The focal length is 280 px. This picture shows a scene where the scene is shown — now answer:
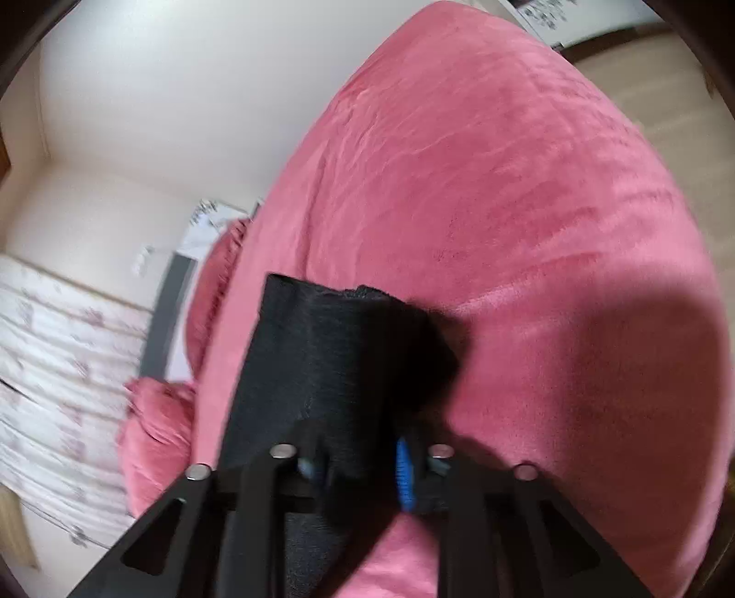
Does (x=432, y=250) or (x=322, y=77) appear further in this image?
(x=322, y=77)

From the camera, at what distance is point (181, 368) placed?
1.495 metres

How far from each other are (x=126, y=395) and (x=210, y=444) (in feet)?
4.450

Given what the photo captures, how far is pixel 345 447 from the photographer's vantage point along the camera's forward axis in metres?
0.088

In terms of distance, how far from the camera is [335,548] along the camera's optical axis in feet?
0.343

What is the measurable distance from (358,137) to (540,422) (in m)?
0.312

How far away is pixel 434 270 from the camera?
12.6 centimetres

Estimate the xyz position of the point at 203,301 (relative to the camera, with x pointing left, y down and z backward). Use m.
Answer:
(0.635, -0.062, -1.002)

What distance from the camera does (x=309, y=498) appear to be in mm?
65

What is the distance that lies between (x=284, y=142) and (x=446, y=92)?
61.79 inches

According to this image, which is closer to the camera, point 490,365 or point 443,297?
point 490,365

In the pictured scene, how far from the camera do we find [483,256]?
0.345ft

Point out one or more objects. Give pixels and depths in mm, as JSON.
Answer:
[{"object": "pillows", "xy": [156, 442], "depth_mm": 806}, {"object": "pants", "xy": [340, 359], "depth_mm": 81}]

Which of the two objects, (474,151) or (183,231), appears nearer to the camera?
(474,151)

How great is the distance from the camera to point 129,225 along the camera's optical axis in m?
1.508

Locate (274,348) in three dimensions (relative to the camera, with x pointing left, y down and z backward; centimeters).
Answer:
(7.1, 2.5, -22.1)

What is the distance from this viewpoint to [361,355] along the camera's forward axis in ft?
0.265

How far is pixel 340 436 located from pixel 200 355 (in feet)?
4.146
